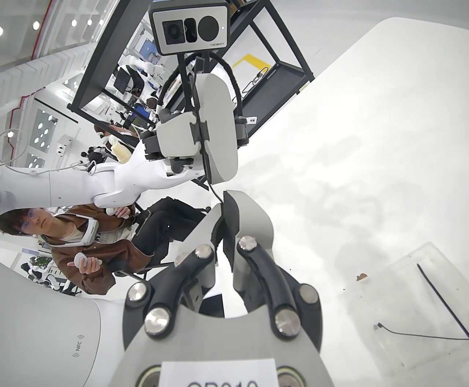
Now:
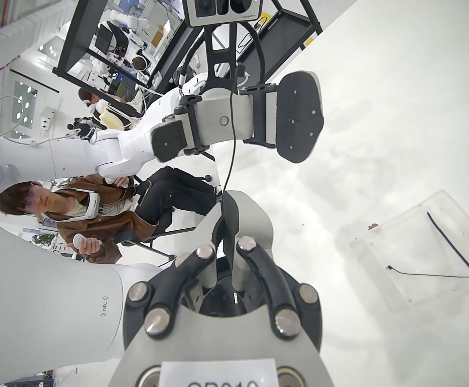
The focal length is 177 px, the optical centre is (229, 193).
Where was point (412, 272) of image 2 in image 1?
[403, 332]
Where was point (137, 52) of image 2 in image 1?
[152, 94]
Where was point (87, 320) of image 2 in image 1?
[60, 358]
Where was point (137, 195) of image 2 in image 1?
[136, 224]
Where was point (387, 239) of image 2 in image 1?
[377, 292]
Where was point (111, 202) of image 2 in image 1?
[109, 229]
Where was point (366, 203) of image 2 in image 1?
[354, 249]
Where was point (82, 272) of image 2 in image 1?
[61, 305]
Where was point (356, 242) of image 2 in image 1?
[345, 294]
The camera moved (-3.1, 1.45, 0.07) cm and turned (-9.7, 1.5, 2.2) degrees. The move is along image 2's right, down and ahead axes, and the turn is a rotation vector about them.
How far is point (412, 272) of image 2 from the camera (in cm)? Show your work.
In image 1: (403, 332)
Lens distortion: too large to triangulate
Depth by eye: about 18.6 cm
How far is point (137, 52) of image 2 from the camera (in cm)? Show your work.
In image 1: (152, 94)
Lens distortion: too large to triangulate
Depth by eye: about 188.9 cm
